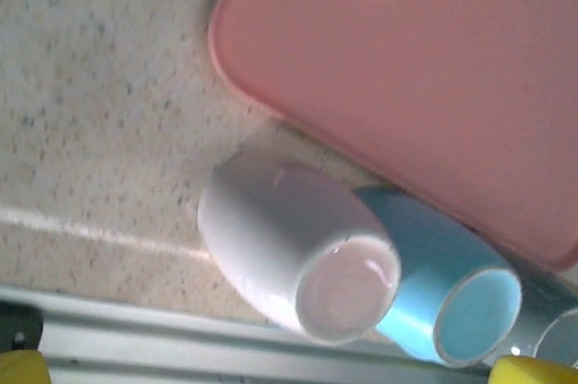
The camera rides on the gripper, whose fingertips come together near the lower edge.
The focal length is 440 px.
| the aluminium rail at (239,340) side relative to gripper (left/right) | left |
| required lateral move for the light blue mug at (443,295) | right |
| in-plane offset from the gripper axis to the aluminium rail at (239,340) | 2 centimeters left, 14 centimeters down |
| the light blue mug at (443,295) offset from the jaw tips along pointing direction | 10 centimeters |
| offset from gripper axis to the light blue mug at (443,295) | 8 centimeters right, 6 centimeters down |
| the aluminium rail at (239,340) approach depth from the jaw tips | 16 centimeters |
